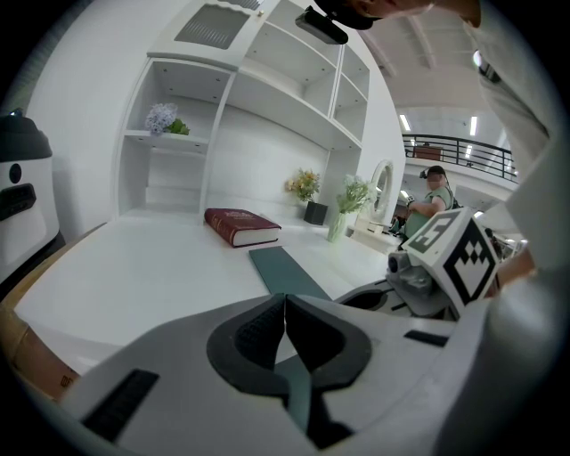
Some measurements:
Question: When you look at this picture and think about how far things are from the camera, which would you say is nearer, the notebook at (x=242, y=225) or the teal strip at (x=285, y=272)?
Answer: The teal strip.

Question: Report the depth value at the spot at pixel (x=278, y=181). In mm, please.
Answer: Around 727 mm.

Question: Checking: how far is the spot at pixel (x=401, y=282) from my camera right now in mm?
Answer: Around 105 mm.

